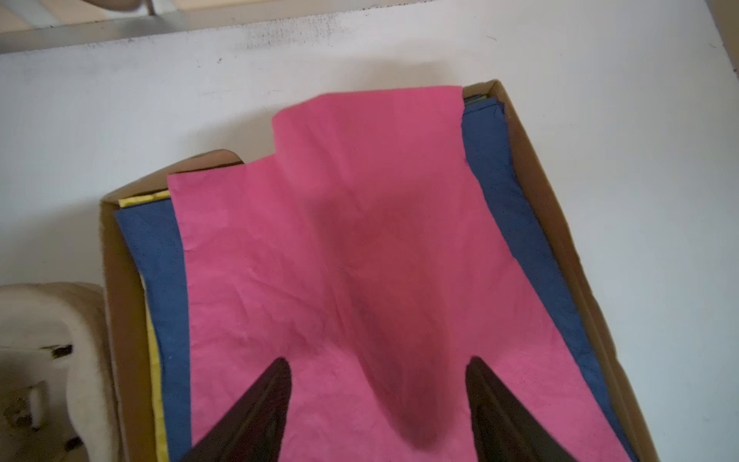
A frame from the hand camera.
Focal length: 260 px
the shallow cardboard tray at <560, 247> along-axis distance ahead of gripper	5 centimeters
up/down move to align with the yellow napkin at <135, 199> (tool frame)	up 4 centimeters
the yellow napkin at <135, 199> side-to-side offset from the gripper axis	left 11 centimeters
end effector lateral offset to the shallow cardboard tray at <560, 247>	right 10 centimeters
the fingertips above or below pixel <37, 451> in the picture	above
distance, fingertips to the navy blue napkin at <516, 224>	10 centimeters
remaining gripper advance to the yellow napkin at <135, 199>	5 centimeters
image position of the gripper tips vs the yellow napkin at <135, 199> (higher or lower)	lower
